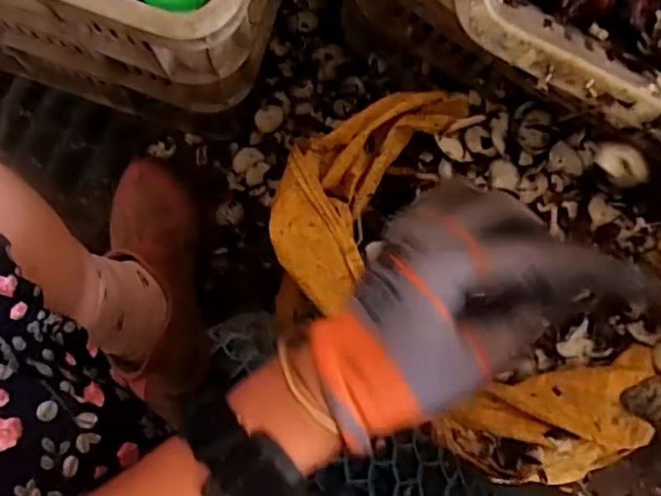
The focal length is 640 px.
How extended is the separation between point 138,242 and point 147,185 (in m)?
0.073

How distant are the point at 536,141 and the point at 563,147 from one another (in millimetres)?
20

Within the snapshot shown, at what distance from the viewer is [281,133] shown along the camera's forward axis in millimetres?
646

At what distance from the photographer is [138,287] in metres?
0.512

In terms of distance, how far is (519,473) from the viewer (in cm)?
49.3

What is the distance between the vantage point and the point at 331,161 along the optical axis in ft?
1.637

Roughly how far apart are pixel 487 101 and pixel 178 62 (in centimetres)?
24.4

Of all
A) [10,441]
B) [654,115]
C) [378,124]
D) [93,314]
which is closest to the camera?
[10,441]

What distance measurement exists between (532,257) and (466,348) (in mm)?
46

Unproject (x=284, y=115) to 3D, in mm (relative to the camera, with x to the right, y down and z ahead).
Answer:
(-46, -132, 639)

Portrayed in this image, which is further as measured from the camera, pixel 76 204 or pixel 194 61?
pixel 76 204

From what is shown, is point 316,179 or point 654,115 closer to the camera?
point 654,115

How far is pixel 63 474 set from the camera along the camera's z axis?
27.0 cm

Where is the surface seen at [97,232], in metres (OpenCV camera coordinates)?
(-0.243, -0.016, 0.662)

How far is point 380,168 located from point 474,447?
22.0cm

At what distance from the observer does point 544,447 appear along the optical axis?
486 millimetres

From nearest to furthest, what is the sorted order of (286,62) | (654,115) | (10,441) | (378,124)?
(10,441) < (654,115) < (378,124) < (286,62)

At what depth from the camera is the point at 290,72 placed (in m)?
0.643

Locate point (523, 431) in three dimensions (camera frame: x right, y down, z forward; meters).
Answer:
(0.143, 0.136, 0.486)

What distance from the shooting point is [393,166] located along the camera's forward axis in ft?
1.678

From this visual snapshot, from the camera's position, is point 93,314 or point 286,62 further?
point 286,62

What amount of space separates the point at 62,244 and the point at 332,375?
208mm

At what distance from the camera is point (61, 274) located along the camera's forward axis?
38.4cm
